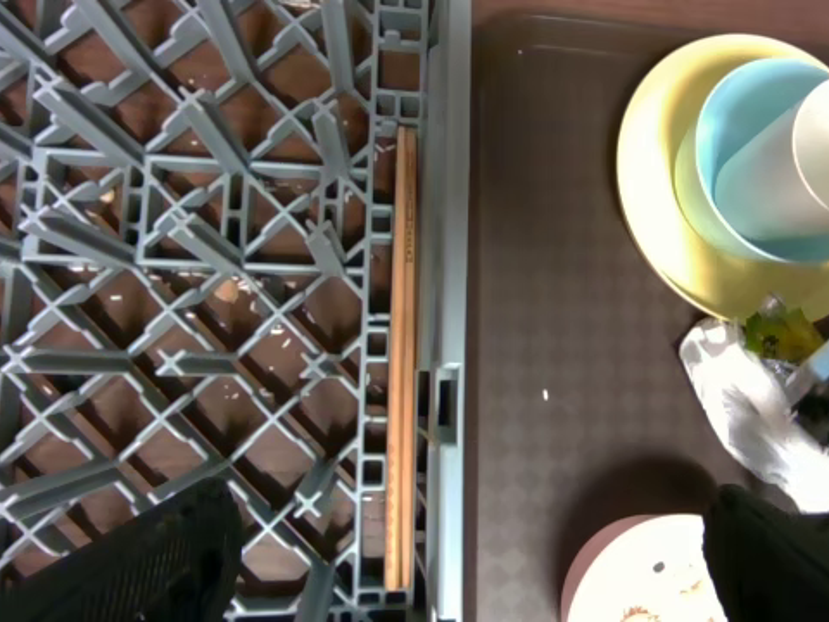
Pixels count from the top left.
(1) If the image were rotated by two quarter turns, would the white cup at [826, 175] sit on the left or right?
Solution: left
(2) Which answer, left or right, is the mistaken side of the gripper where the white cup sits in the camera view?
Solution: left
